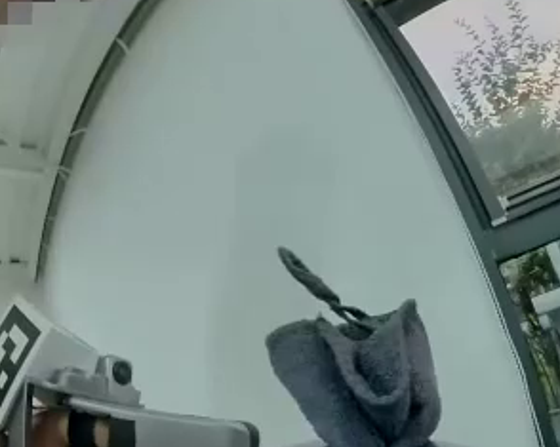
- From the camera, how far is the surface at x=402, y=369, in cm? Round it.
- It's about 8 cm away.
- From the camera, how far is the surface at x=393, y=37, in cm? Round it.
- It's about 76 cm away.
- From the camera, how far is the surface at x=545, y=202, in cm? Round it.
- It's about 42 cm away.
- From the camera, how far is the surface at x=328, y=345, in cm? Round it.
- It's about 9 cm away.
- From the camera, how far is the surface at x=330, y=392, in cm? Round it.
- It's about 8 cm away.
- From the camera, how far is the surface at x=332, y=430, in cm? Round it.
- It's about 7 cm away.
